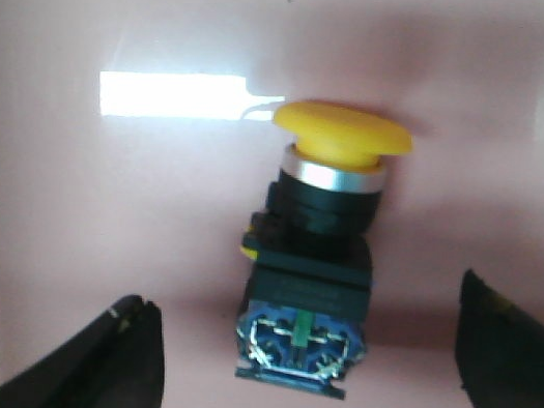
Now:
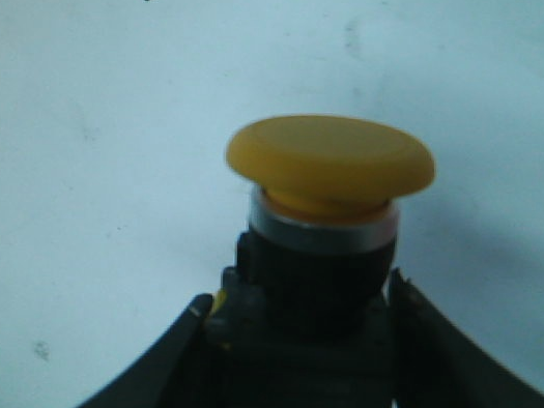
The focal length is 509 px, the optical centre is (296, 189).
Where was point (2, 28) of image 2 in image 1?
out of view
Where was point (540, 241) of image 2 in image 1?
out of view
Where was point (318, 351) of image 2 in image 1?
moved
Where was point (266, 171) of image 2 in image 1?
moved
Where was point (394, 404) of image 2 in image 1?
on the gripper
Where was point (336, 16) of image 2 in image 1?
out of view
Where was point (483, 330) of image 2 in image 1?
out of view
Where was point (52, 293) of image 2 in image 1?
out of view
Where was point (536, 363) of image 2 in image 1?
out of view
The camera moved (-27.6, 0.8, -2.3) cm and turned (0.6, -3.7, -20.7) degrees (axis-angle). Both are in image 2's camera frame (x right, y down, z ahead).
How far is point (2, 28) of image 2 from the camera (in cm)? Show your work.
Same point in image 1: out of view, so can't triangulate
Estimated depth ~ 24.4 cm
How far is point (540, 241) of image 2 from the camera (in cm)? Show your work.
Same point in image 1: out of view, so can't triangulate
Estimated depth ~ 22.3 cm
